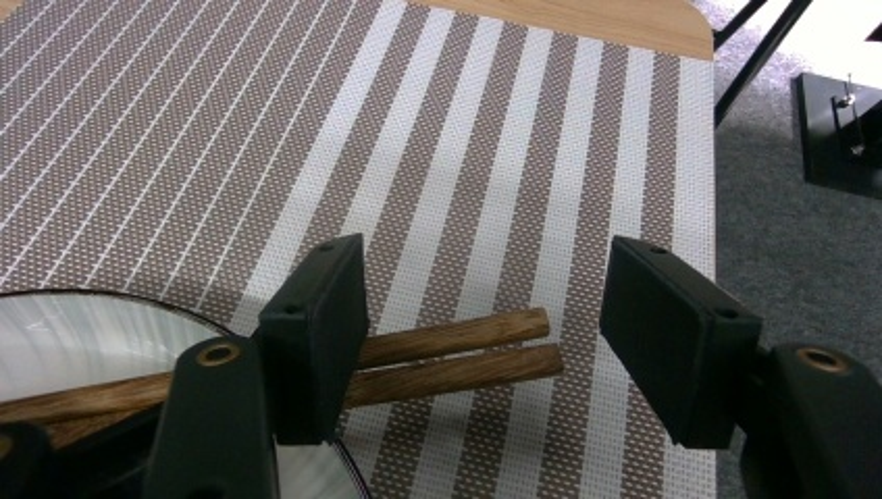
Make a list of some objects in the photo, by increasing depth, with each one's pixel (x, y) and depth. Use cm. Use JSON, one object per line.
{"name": "striped woven placemat", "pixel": [188, 154], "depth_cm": 16.6}
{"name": "black metal bracket", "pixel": [839, 121], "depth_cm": 96.5}

